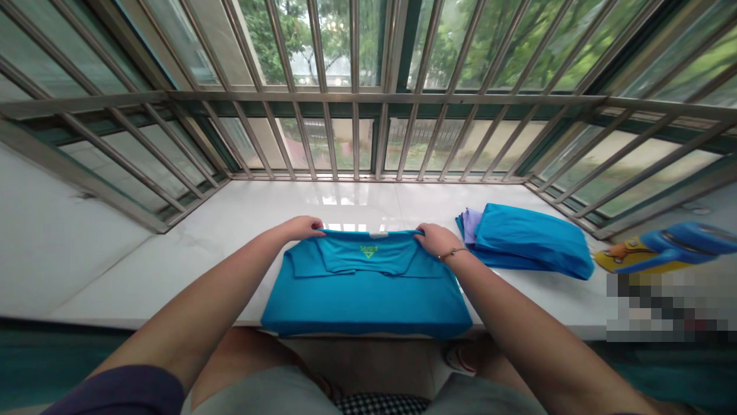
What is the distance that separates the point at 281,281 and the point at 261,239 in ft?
0.612

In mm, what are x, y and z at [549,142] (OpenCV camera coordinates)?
(764, -363, 790)

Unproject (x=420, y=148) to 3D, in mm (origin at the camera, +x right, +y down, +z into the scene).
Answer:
(1437, -2169, 5057)

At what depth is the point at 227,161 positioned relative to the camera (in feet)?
2.726

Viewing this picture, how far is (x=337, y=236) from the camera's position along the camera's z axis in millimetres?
542

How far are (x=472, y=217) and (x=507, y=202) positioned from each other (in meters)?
0.448

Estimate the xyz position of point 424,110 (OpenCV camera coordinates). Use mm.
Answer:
(191, -442, 628)

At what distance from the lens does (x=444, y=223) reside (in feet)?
3.406

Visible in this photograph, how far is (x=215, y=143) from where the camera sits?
74.9cm

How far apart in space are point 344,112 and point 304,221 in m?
0.551

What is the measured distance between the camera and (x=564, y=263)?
45.4 cm

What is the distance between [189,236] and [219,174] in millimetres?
445

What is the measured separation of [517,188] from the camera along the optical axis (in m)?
0.904

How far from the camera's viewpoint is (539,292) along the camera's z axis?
19.60 inches

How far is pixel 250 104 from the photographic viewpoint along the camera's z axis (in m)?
0.636

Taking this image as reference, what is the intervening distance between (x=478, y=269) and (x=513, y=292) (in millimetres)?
60

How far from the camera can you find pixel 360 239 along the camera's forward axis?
0.538 meters
